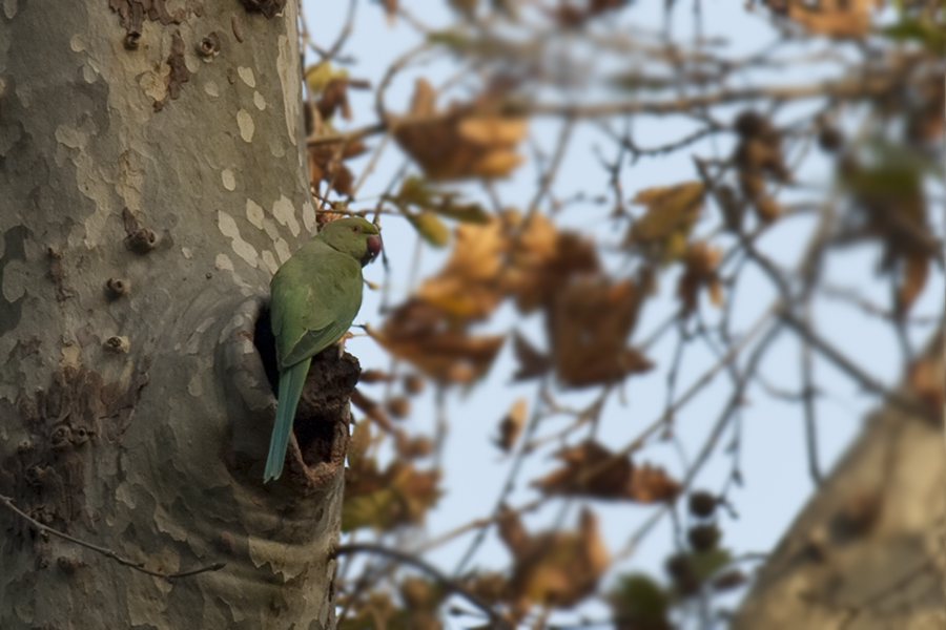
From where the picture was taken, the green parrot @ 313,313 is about 2.05 m away.
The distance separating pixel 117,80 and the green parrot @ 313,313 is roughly 0.40 m.
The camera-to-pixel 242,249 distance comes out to 2.03 m.
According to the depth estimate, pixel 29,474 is 1.88 m from the camera.
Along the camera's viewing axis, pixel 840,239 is 1.54 m out.
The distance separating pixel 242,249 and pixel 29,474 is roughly 0.39 m.
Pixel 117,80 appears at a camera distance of 2.03 m.
